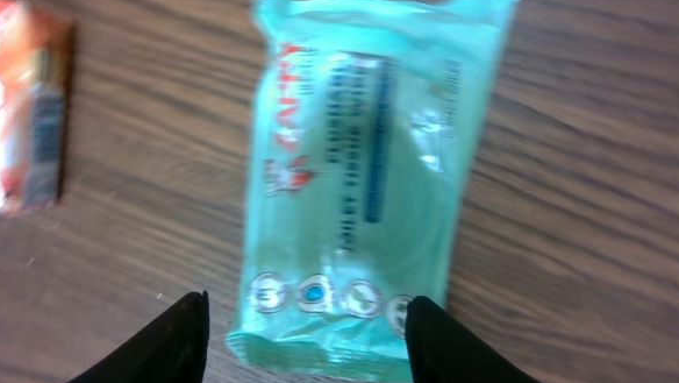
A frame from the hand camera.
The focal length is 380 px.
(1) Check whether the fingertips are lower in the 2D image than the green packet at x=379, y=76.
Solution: yes
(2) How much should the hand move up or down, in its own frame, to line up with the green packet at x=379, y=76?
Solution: 0.053 m up
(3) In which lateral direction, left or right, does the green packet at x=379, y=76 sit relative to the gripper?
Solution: right
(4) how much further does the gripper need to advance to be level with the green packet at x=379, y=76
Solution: 0.036 m
